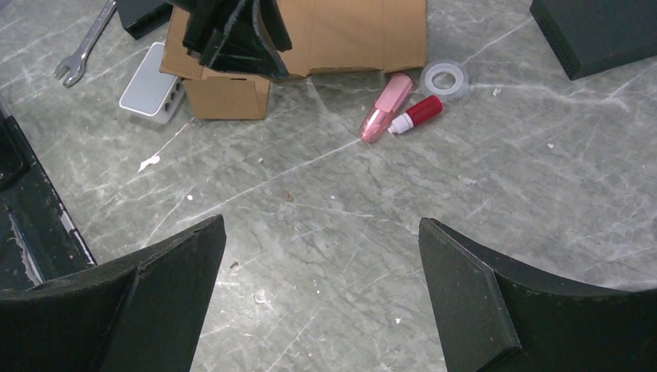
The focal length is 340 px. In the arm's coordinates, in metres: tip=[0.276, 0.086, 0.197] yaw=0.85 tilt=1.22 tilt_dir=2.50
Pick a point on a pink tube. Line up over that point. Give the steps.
Pink tube: at (380, 116)
Going straight down, the gripper lands at: (372, 268)
Error right in the image ≈ 0.016 m
Error up in the image ≈ 0.155 m
Image right, in the arm's axes = (cos(yaw), sin(yaw)) = (cos(0.85), sin(0.85)) = (0.660, 0.751)
Image up, in the arm's axes = (-sin(yaw), cos(yaw)) = (-0.751, 0.660)
Move = error right · image right + error up · image up = 0.016 · (0.660, 0.751) + 0.155 · (-0.751, 0.660) = (-0.106, 0.114) m
Target = tip + move = (0.276, 0.086) + (-0.106, 0.114) = (0.170, 0.200) m
Distance to move = √((-0.106)² + 0.114²) = 0.156 m
Lined up before moving (within 0.02 m)? 0.156 ≥ 0.02, so no
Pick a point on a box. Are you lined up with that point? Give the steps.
Box: at (352, 35)
Going straight down, the gripper lands at: (372, 268)
Error right in the image ≈ -0.014 m
Error up in the image ≈ 0.279 m
Image right, in the arm's axes = (cos(yaw), sin(yaw)) = (cos(0.85), sin(0.85)) = (0.660, 0.751)
Image up, in the arm's axes = (-sin(yaw), cos(yaw)) = (-0.751, 0.660)
Move = error right · image right + error up · image up = -0.014 · (0.660, 0.751) + 0.279 · (-0.751, 0.660) = (-0.219, 0.174) m
Target = tip + move = (0.276, 0.086) + (-0.219, 0.174) = (0.057, 0.260) m
Distance to move = √((-0.219)² + 0.174²) = 0.280 m
Lined up (within 0.02 m)? 0.280 ≥ 0.02, so no
